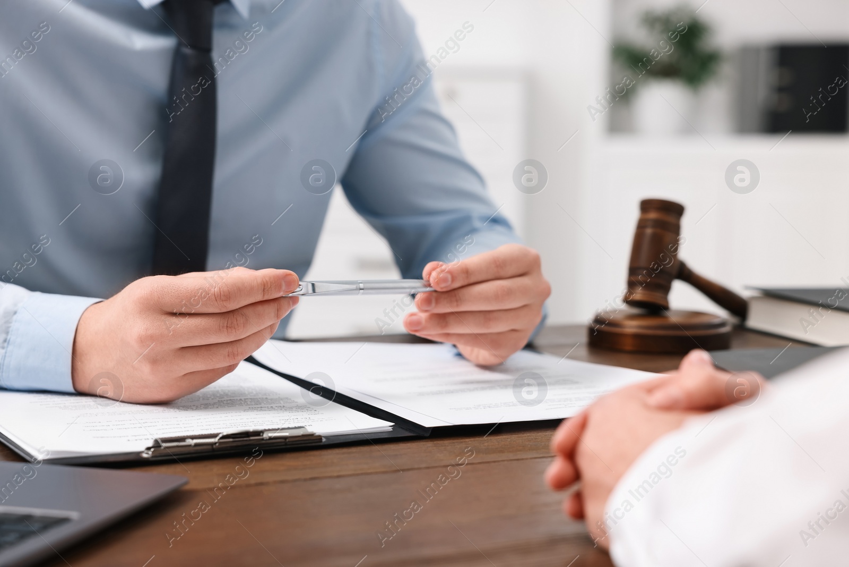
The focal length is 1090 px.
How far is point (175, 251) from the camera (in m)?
0.801
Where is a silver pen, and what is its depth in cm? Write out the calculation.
Location: (363, 286)
Endpoints: (291, 293), (430, 286)
Apparent span = sqrt((430 - 291)**2 + (293 - 286)**2) = 139 px
Real span ~ 8.7 cm
Distance = focal length * real span / apparent span = 1090 * 8.7 / 139 = 68.2 cm
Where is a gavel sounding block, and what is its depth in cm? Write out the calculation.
Location: (660, 331)
Endpoints: (587, 330), (729, 331)
Apparent span = sqrt((729 - 587)**2 + (331 - 330)**2) = 142 px
Real span ~ 11.5 cm
Distance = focal length * real span / apparent span = 1090 * 11.5 / 142 = 88.3 cm
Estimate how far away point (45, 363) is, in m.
0.677
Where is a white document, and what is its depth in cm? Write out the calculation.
Location: (448, 381)
Endpoints: (254, 354), (648, 378)
Apparent span = sqrt((648 - 254)**2 + (378 - 354)**2) = 395 px
Real span ~ 26.6 cm
Distance = focal length * real span / apparent span = 1090 * 26.6 / 395 = 73.4 cm
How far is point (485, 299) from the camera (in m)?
0.773
